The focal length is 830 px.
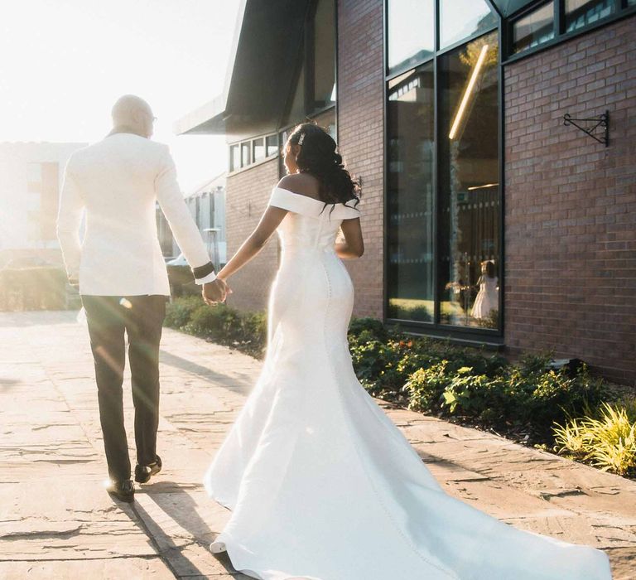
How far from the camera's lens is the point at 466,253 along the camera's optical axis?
31.1 feet

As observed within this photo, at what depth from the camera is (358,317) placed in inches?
460

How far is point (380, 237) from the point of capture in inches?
446

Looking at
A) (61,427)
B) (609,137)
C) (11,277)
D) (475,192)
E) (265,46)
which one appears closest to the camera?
(61,427)

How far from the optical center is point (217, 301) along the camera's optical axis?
4223mm

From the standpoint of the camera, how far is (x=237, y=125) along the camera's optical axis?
17.1 meters

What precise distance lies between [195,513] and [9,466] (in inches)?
60.6

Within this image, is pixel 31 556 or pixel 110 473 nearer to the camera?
pixel 31 556

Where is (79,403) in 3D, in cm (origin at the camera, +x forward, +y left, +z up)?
(708, 204, -97)

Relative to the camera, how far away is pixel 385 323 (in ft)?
36.8

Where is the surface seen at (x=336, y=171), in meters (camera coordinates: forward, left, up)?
(3.83, -0.09, 0.55)

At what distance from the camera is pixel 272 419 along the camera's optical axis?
3.66 metres

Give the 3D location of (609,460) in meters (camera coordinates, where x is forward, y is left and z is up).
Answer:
(4.74, -1.67, -0.97)

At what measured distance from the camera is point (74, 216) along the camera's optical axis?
4246 millimetres

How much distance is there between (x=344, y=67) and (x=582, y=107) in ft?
18.3

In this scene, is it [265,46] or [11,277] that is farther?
[11,277]

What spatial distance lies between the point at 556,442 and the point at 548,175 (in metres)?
3.52

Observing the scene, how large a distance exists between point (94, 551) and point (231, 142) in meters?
16.2

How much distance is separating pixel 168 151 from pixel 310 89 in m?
10.4

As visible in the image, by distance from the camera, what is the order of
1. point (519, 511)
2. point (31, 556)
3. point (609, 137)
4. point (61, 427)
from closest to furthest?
point (31, 556)
point (519, 511)
point (61, 427)
point (609, 137)

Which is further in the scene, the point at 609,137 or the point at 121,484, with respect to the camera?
the point at 609,137

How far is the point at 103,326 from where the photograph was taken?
4.14 metres

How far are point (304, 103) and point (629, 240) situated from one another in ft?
27.8
